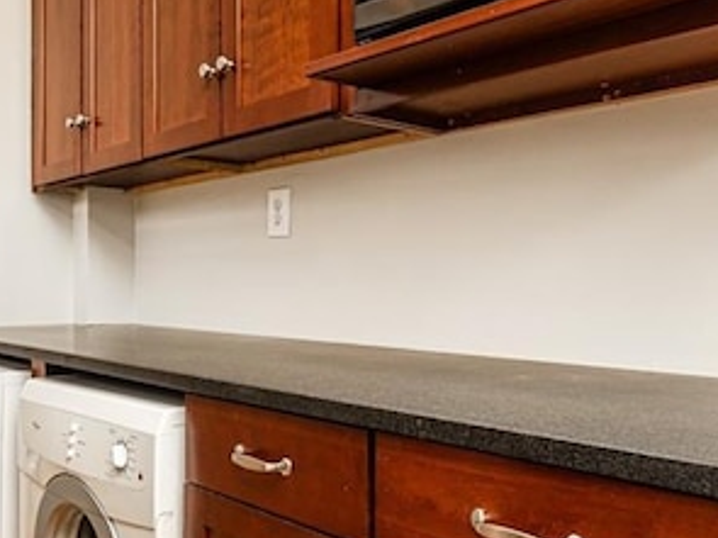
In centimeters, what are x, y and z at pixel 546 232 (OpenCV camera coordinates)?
(36, -7, 161)

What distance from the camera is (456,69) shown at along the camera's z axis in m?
1.47

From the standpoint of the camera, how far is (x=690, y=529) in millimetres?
800

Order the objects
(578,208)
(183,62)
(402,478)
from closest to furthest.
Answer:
(402,478)
(578,208)
(183,62)

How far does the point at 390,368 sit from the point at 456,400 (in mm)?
378

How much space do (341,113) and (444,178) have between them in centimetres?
31

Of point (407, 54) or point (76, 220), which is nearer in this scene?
point (407, 54)

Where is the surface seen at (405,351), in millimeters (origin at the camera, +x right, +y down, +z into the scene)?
(95, 186, 1789)

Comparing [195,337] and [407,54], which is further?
[195,337]

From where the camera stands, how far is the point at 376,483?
1070 mm

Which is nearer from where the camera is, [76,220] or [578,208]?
[578,208]

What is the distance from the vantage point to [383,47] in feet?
4.37

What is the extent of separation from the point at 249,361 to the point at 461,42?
0.73 metres

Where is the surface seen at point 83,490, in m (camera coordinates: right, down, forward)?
(-0.53, 0.43, 1.45)

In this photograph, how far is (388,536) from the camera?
1.05 metres

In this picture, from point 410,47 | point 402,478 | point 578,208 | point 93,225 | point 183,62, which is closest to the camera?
point 402,478

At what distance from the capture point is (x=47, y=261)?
2612mm

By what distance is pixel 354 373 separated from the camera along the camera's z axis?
1.41m

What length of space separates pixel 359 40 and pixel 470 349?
2.26 ft

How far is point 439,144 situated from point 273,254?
0.60 meters

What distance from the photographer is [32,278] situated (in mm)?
2573

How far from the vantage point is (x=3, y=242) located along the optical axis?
2.50 m

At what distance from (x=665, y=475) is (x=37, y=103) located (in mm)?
2343
